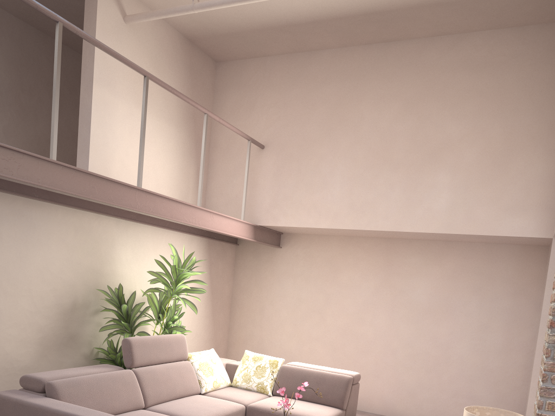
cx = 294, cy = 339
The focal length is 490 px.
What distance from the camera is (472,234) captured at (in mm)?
5101

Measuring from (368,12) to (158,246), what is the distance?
3236mm

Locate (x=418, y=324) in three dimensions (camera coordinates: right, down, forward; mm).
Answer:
(1533, -185, 6048)

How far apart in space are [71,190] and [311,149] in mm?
3055

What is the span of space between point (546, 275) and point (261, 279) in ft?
11.8

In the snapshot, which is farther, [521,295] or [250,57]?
[250,57]

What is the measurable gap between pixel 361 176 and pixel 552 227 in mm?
2052

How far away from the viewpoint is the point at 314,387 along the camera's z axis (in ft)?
16.1

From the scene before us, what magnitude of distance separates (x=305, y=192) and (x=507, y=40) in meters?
2.52

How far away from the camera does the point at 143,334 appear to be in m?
4.81

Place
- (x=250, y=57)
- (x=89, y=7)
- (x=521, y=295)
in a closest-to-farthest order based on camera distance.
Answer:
1. (x=89, y=7)
2. (x=521, y=295)
3. (x=250, y=57)

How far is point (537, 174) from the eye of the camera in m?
4.81

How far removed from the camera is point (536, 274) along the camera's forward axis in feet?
17.9

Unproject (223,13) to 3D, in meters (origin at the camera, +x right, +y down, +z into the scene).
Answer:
(-0.73, -3.39, 5.10)

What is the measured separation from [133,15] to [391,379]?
191 inches

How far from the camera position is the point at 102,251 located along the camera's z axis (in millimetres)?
4905

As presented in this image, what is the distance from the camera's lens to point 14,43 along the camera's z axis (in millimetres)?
5642

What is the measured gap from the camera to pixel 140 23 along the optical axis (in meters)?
5.07

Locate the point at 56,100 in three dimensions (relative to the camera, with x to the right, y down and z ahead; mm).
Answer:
(-1671, -1677, 3450)

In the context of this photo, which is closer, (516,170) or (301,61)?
(516,170)

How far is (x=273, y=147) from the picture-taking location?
19.7ft

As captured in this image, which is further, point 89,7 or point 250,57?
point 250,57

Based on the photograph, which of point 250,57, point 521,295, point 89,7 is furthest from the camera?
point 250,57
